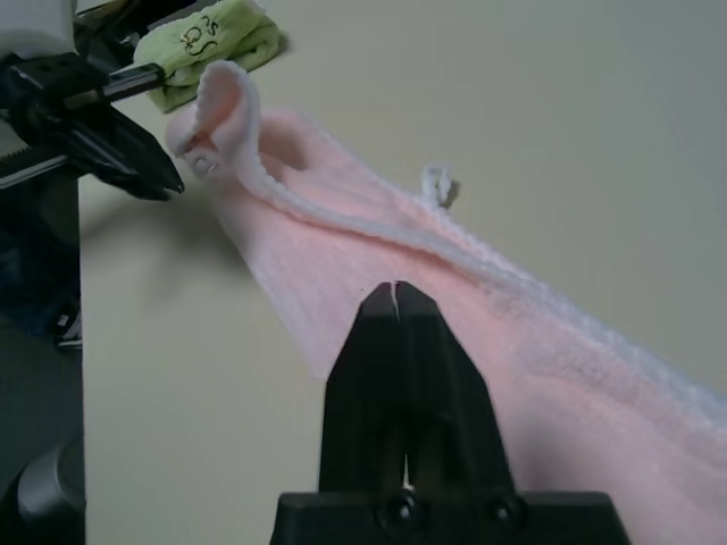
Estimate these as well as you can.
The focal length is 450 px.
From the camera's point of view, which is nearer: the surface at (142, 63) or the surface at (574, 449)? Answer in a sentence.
Of the two, the surface at (142, 63) and the surface at (574, 449), the one nearest the camera is the surface at (574, 449).
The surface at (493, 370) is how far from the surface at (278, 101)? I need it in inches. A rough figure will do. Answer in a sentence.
Between the surface at (278, 101) and the surface at (493, 370), the distance is 13 inches.
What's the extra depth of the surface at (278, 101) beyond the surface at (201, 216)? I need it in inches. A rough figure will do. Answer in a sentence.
The depth gap between the surface at (201, 216) and the farther surface at (278, 101) is 2 inches.
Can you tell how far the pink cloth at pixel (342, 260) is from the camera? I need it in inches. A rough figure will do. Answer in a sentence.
The pink cloth at pixel (342, 260) appears at a camera distance of 11 inches.
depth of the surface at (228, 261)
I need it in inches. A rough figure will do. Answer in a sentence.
The distance from the camera to the surface at (228, 261) comes out to 13 inches.
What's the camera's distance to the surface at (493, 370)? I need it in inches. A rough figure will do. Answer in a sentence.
The distance from the camera to the surface at (493, 370) comes out to 8 inches.
